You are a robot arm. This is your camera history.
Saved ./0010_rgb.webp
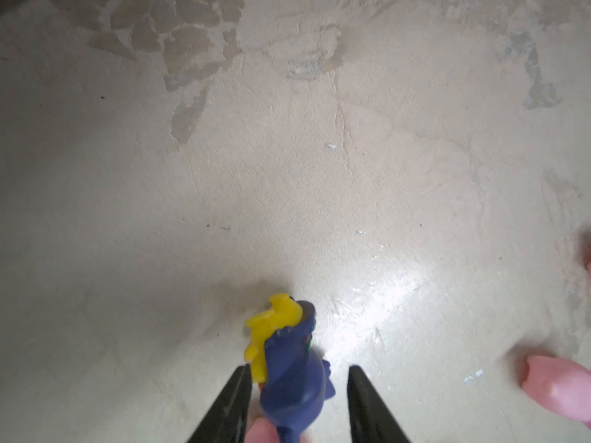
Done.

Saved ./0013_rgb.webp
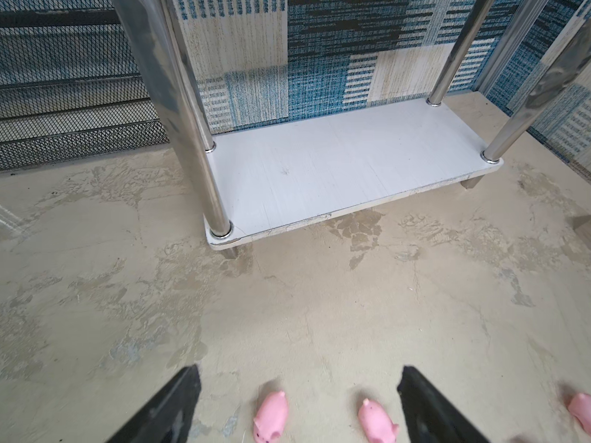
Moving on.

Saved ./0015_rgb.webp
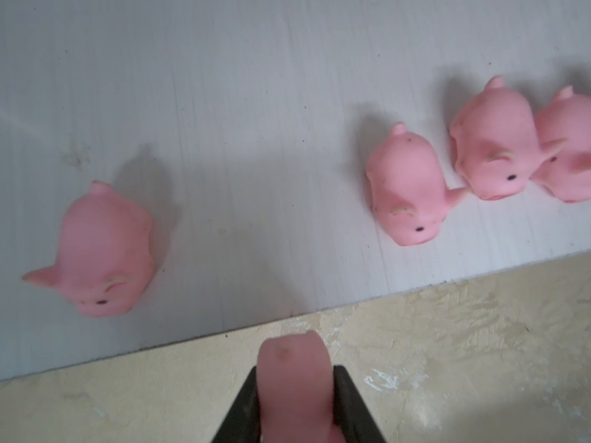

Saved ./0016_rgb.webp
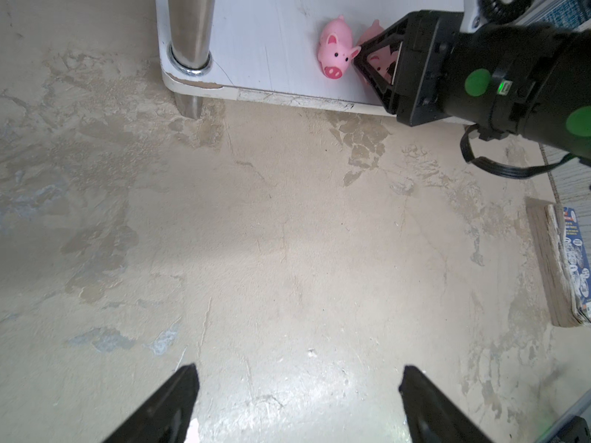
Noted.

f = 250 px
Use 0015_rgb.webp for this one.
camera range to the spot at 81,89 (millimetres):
123
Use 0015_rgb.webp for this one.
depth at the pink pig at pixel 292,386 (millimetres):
81
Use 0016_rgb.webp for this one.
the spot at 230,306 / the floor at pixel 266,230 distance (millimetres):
75
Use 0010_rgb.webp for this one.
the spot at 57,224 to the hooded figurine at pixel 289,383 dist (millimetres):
139
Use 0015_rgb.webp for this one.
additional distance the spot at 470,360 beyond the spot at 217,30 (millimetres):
54
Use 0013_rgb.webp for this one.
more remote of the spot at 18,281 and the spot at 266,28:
spot at 266,28
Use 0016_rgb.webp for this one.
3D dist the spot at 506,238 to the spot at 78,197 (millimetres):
581
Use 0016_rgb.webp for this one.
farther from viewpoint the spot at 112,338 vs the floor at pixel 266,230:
floor at pixel 266,230
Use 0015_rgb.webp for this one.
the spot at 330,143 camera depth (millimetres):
125
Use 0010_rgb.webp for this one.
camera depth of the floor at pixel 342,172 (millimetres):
153
